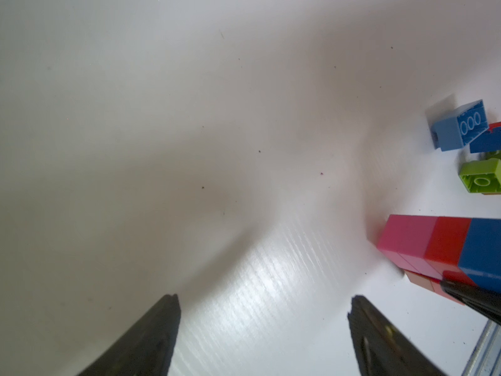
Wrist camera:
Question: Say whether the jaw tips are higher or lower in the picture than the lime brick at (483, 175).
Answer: Lower.

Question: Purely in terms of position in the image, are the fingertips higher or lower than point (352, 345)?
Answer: Higher.

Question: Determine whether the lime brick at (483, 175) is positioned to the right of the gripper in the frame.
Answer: Yes.

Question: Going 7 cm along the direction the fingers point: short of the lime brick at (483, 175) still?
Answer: Yes.

